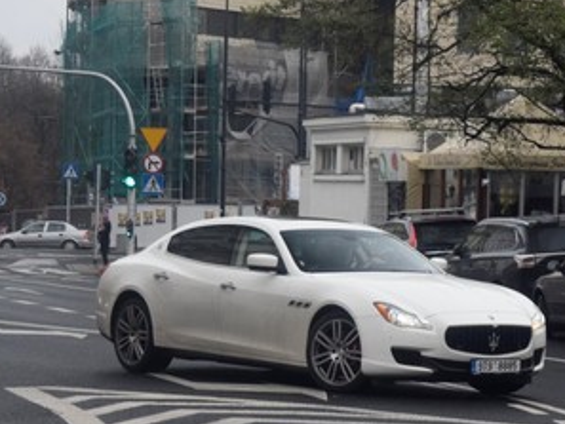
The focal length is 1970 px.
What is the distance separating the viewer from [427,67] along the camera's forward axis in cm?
3607

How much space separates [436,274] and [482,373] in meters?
1.60

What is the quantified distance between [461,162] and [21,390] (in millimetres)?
33363

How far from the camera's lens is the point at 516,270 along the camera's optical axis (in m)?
30.1

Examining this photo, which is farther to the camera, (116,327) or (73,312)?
(73,312)

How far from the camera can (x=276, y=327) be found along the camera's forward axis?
1694 centimetres

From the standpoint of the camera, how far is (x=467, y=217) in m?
35.0

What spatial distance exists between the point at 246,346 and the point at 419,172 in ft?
135

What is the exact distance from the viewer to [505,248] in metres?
30.7

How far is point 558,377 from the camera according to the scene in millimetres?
19568

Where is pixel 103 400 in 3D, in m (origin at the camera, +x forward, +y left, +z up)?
(15.63, 1.42, -1.49)

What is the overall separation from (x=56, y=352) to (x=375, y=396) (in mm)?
6062

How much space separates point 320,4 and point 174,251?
17995mm

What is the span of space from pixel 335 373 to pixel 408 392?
0.79 m

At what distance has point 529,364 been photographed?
16209mm

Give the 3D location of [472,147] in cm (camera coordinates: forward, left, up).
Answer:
(5051, -488, 166)

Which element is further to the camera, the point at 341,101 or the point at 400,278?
the point at 341,101

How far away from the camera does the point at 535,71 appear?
1300 inches

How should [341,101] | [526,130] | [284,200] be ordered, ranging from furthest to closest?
[341,101] → [284,200] → [526,130]

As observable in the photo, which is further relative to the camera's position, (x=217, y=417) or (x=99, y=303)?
(x=99, y=303)

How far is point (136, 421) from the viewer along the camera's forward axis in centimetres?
1401

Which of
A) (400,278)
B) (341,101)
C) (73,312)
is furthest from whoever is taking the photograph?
(341,101)

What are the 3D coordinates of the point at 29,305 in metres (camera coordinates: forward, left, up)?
(34.68, 4.43, -1.64)
